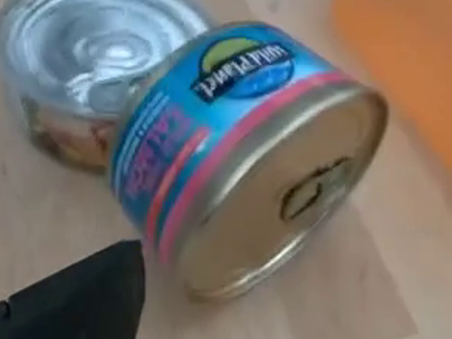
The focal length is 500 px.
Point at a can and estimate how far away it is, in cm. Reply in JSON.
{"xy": [251, 129], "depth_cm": 12.2}
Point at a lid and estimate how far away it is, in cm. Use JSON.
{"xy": [279, 188], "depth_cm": 13.9}
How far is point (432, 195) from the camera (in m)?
0.232
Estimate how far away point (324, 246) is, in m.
0.202
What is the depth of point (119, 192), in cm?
14.6
